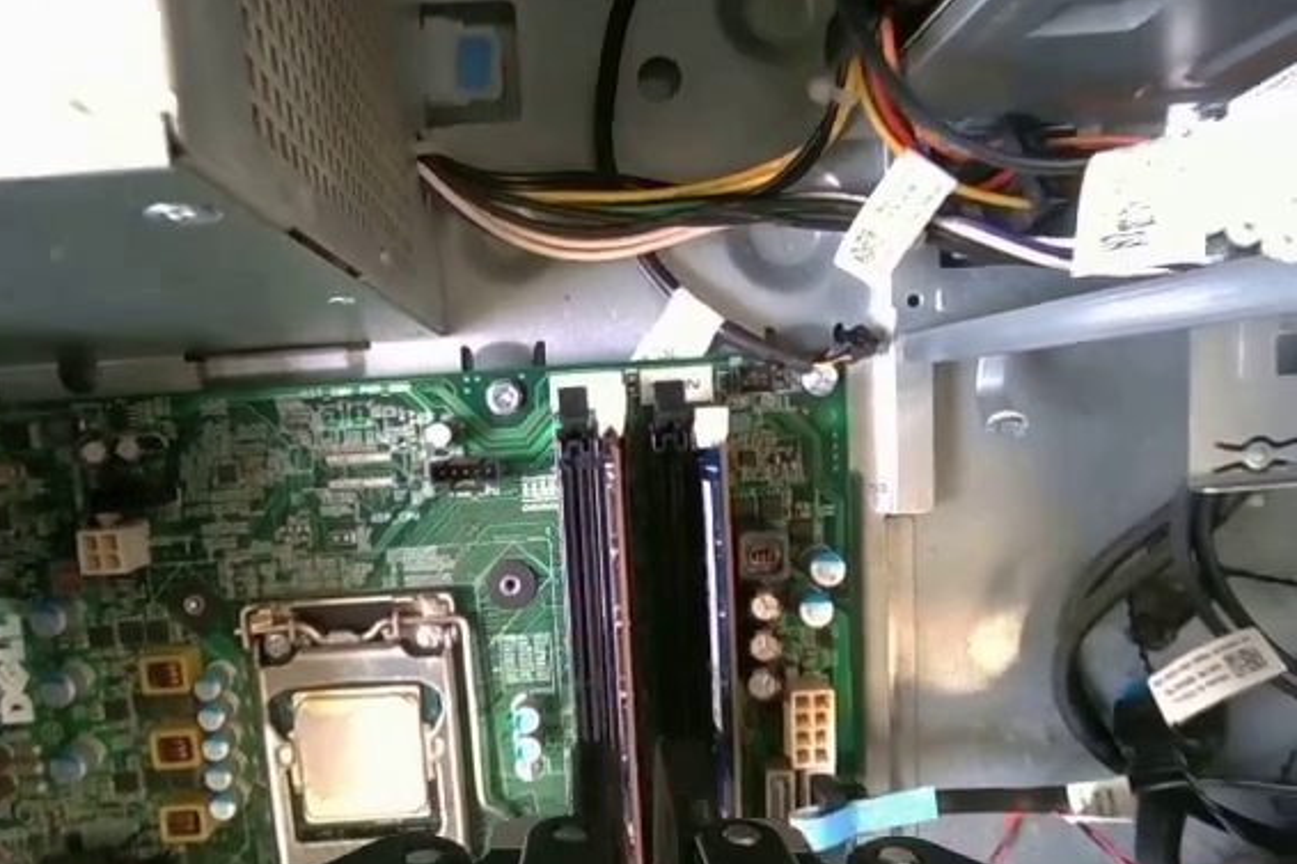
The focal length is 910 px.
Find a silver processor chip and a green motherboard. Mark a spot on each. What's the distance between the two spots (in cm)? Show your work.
Silver processor chip: pixel (358, 736), depth ≈ 21.3 cm
Green motherboard: pixel (129, 564), depth ≈ 20.2 cm
Gap in the image plane ≈ 6.4 cm
Depth gap = 21.3 - 20.2 = 1.1 cm
Distance = √(gap in the image plane² + depth gap²) = √(6.4² + 1.1²) = 6.5 cm
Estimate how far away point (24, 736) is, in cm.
21.8
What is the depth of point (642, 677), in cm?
20.0
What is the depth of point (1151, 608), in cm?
21.7
